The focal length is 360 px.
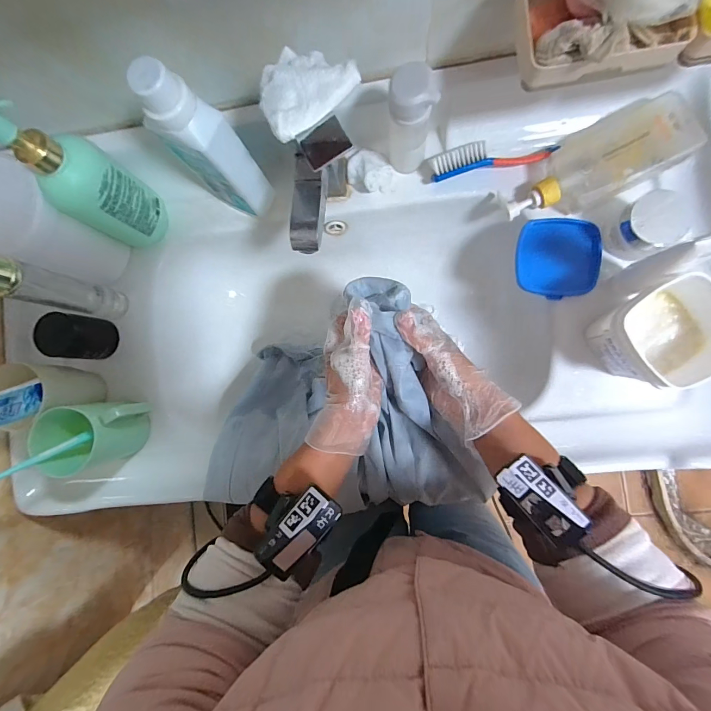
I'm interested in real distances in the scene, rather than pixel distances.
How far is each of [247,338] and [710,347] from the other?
0.58 metres

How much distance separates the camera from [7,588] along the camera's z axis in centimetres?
46.3

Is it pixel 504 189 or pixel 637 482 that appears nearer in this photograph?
pixel 504 189

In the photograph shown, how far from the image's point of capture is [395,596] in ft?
0.76

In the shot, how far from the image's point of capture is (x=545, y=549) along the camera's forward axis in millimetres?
294

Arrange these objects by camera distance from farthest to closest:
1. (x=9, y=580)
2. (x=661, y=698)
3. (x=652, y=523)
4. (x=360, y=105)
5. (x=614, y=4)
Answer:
(x=652, y=523), (x=9, y=580), (x=360, y=105), (x=614, y=4), (x=661, y=698)

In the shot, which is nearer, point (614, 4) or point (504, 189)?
point (614, 4)

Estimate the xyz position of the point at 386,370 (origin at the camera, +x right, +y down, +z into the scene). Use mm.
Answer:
(33, 16, 378)

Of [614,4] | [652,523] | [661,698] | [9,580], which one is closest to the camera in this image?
[661,698]

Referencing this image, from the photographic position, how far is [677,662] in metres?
0.22

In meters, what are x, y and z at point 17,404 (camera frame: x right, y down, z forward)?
(-0.347, 0.050, 0.368)

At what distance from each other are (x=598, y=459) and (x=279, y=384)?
1.381 ft

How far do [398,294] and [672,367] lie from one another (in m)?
0.30

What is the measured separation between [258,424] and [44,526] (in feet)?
1.13

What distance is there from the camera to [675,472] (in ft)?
3.83

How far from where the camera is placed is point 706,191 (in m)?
0.40

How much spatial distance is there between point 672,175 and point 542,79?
243 millimetres

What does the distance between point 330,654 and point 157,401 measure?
0.42 meters

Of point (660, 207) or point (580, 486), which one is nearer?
point (580, 486)

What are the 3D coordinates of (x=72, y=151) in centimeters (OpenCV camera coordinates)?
(-28.2, -20.3, 35.8)

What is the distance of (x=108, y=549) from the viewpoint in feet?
2.06

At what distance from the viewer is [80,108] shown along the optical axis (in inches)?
16.55

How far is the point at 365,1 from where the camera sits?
333 millimetres
